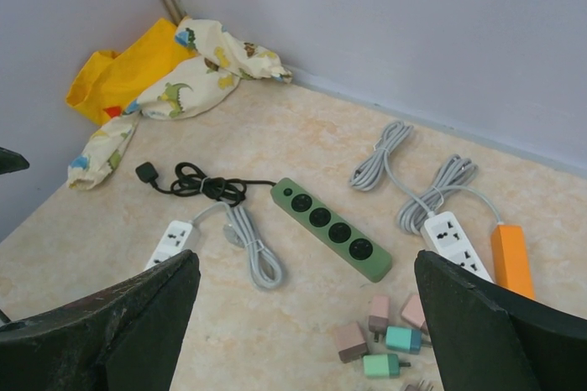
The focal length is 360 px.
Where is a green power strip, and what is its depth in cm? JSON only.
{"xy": [364, 255], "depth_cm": 56.4}
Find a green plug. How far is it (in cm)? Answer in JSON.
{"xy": [382, 365], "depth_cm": 46.8}
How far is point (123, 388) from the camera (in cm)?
8.7
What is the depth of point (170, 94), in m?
0.784
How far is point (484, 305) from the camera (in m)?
0.088
